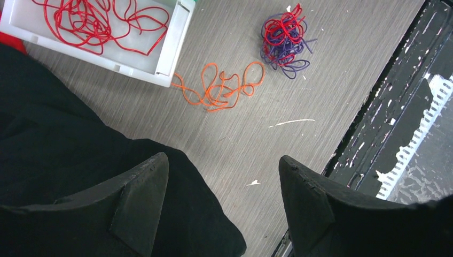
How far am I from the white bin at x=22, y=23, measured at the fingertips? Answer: Something like 284mm.
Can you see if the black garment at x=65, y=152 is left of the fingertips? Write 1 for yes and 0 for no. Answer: 1
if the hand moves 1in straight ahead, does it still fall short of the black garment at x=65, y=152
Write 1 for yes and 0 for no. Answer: 1
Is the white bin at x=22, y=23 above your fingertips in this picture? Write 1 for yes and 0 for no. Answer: 1.
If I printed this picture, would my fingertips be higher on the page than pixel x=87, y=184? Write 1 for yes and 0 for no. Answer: 1.
